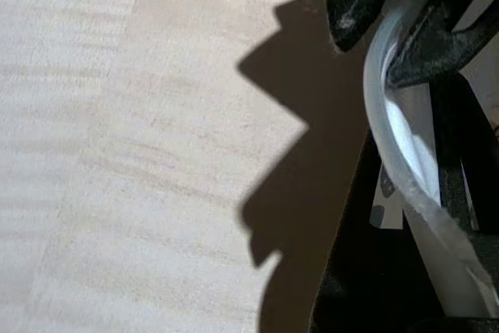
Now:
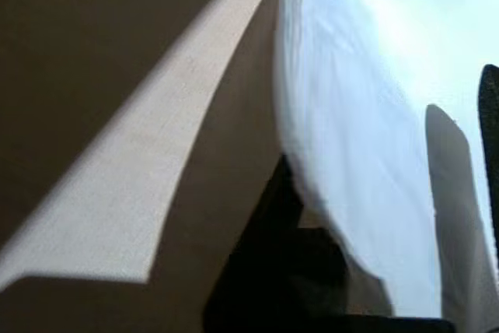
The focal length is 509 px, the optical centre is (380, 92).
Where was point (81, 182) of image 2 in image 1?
out of view
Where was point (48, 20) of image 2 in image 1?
out of view
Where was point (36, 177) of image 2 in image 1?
out of view
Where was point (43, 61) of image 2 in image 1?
out of view
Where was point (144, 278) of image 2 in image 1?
out of view
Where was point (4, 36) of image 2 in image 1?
out of view
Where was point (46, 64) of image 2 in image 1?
out of view
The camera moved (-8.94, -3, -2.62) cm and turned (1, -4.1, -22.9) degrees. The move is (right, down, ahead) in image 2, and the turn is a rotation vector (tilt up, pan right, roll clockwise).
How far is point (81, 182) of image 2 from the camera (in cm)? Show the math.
Same point in image 1: out of view, so can't triangulate
Depth ≈ 14.0 cm
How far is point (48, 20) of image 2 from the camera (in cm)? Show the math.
Same point in image 1: out of view, so can't triangulate
Depth ≈ 15.3 cm
